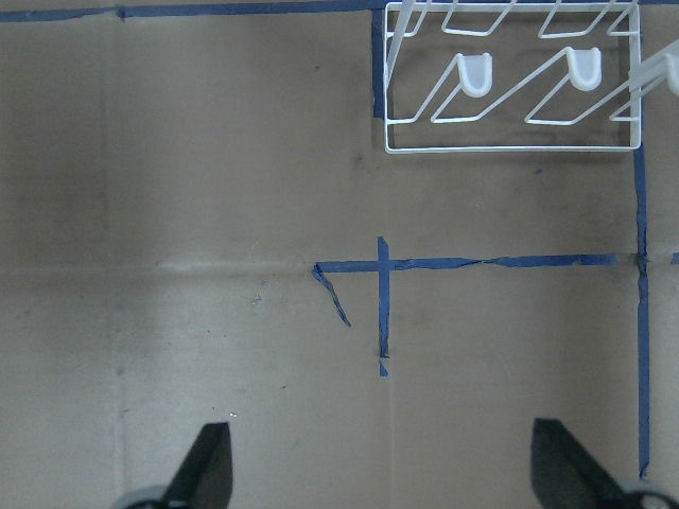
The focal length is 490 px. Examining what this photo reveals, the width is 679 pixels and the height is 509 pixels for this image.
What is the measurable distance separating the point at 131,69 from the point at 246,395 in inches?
12.49

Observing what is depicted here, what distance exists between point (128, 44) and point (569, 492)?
485mm

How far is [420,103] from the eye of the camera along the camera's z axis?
45.2cm

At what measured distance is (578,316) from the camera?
0.453 meters

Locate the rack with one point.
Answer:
(509,91)

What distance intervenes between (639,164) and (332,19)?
1.020ft

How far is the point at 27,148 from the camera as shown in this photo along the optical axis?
0.452 meters

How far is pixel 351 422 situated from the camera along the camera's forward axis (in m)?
0.455

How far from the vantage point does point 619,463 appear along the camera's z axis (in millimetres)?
455

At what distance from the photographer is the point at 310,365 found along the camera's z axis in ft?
1.490

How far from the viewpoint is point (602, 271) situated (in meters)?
0.453

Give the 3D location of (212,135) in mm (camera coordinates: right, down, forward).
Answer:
(-118, -109, 452)

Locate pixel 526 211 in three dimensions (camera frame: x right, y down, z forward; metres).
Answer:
(0.170, -0.039, 0.453)

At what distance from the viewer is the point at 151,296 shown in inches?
17.85

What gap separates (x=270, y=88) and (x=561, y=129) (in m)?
0.270
